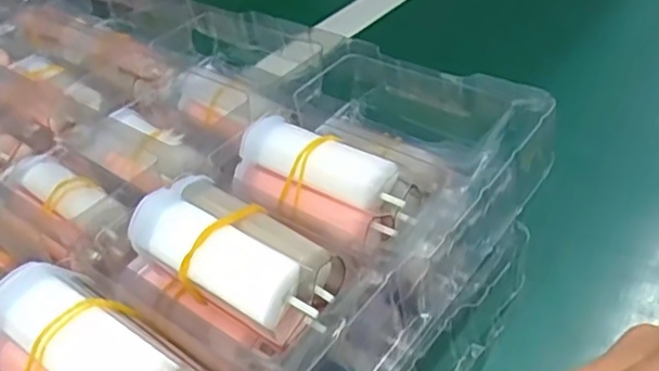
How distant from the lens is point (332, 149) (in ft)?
0.74

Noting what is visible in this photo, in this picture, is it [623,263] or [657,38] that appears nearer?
[657,38]

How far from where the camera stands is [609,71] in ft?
4.06

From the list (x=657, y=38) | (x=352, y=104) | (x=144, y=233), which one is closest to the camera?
(x=144, y=233)

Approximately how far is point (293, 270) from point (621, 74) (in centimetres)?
122.6

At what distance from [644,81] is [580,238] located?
0.48 metres

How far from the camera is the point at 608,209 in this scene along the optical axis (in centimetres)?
154.1

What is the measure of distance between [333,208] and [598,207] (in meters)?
1.47

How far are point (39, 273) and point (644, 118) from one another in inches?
54.30

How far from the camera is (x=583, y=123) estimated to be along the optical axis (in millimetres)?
1347

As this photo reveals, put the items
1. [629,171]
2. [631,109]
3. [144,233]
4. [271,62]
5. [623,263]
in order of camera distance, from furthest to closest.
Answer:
[623,263]
[629,171]
[631,109]
[271,62]
[144,233]

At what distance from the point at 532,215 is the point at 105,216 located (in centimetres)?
142.4

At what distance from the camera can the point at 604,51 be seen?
1194 mm

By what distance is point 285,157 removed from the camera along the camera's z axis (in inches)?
9.37

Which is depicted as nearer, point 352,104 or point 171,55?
point 352,104

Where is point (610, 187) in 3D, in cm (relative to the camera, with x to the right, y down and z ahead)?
(66.0, 0.4, 148.8)

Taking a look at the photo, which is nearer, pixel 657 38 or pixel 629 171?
pixel 657 38

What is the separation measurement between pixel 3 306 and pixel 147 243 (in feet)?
0.15

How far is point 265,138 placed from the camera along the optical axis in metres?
0.24

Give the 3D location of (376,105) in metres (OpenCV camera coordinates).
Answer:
(0.023, -0.038, 0.306)

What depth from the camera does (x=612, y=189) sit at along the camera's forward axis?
1.50 metres

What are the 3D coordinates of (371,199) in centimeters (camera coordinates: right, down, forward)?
(1.4, 0.5, 21.5)

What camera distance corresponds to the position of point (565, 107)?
132.5cm
